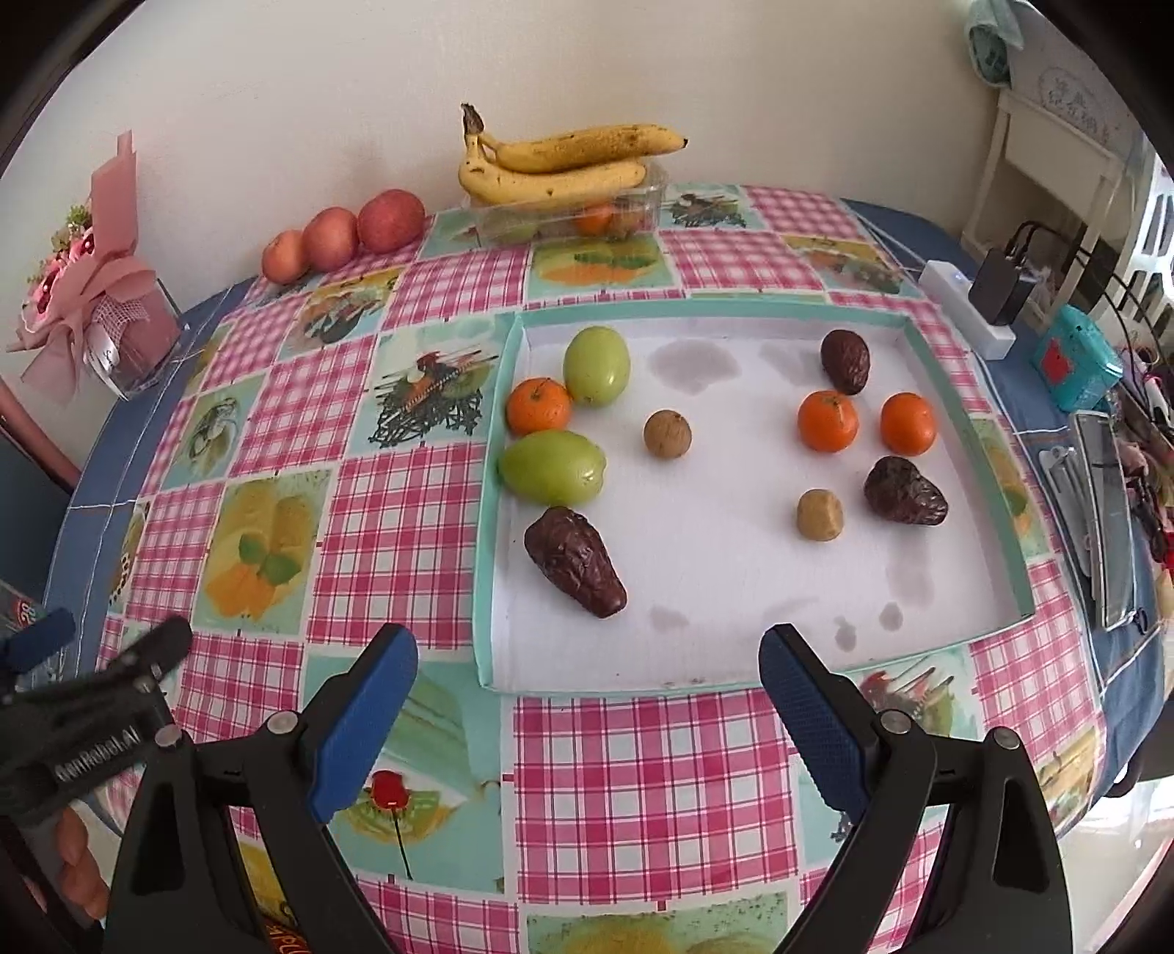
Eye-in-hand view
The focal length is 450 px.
the brown fruit at (845, 359) camera range (centimeters):
23.7
width of the green fruit at (596, 365) (centimeters):
3.7
est. distance the orange at (829, 422) to the white tray at (711, 558) (centimeters):
9.8
